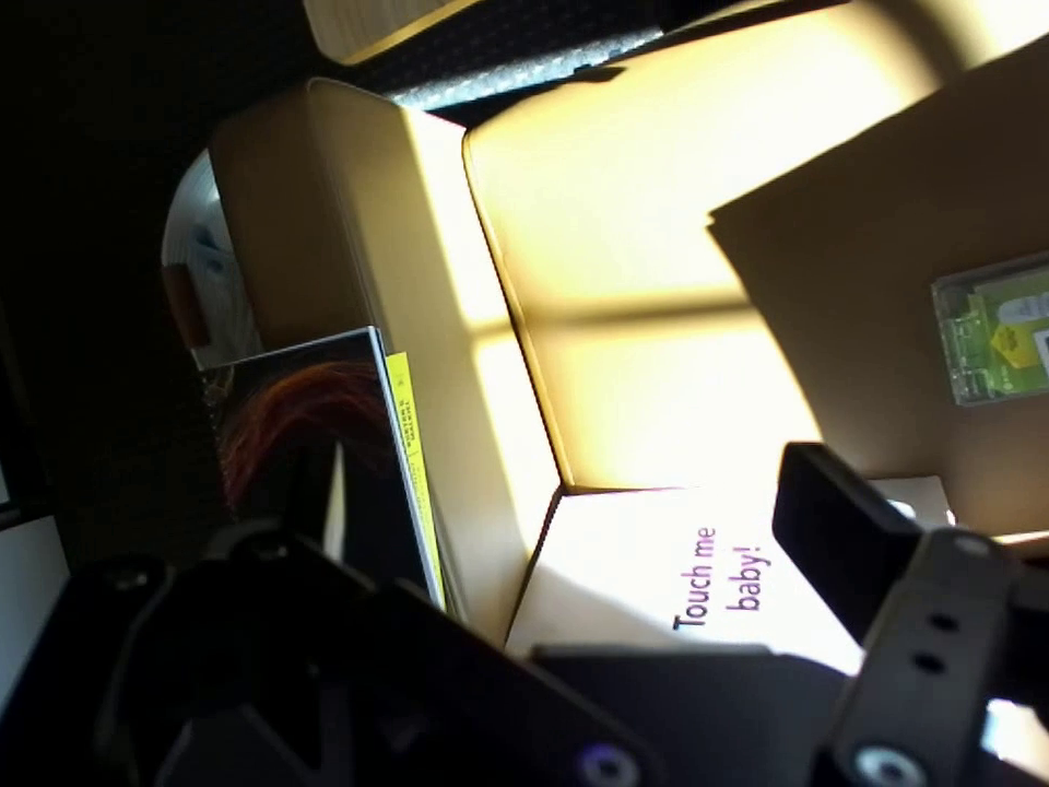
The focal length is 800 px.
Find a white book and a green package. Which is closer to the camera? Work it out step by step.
White book: at (638, 558), depth ≈ 64.3 cm
Green package: at (1032, 321), depth ≈ 55.3 cm
Compare the depths: 55.3 < 64.3
Answer: green package
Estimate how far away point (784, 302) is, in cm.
62.8
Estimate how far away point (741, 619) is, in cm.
55.1
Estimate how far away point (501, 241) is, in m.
0.75
